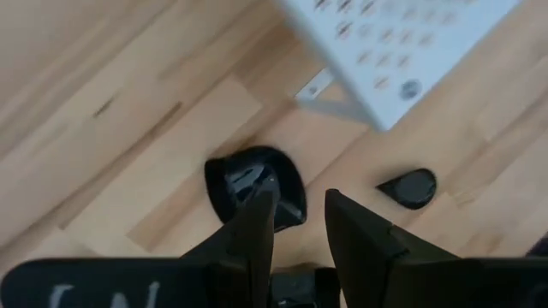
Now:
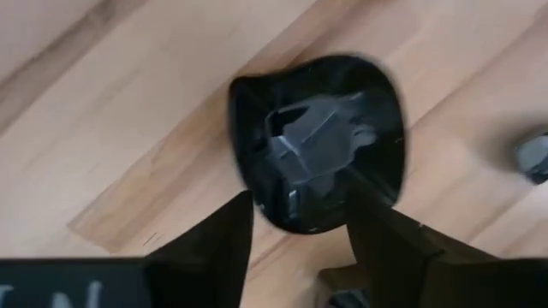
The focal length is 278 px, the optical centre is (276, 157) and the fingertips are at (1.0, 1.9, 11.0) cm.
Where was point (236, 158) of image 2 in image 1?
[211, 201]
